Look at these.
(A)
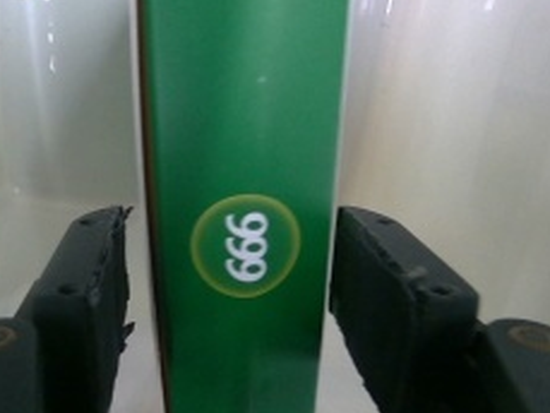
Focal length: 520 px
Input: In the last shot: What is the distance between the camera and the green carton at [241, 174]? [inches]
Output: 2.7 inches
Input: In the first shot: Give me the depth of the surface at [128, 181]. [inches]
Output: 8.4 inches
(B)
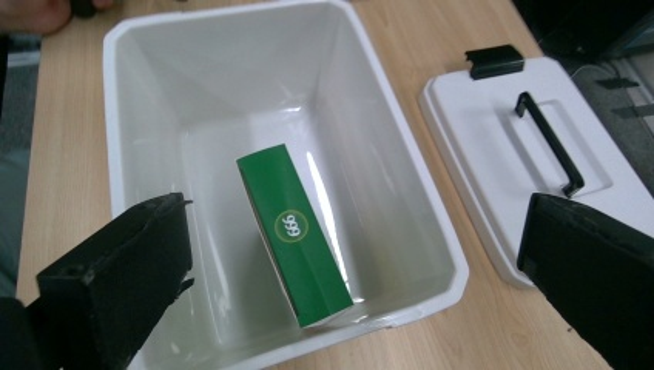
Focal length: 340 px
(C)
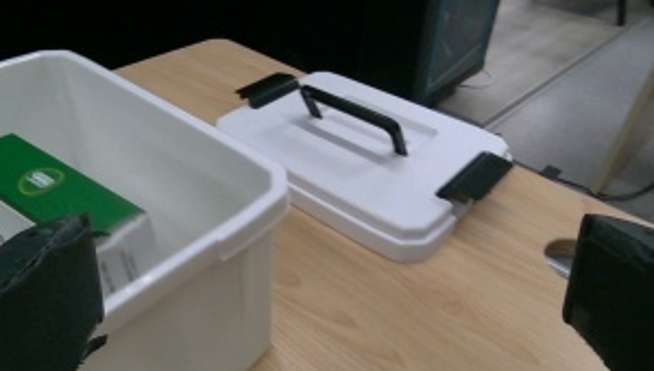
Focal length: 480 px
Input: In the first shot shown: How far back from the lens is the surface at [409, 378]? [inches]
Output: 3.0 inches
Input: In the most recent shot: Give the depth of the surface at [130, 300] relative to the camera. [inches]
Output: 6.2 inches
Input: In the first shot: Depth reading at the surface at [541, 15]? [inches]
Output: 5.6 inches
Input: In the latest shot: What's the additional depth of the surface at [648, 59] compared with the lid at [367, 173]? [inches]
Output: 77.0 inches
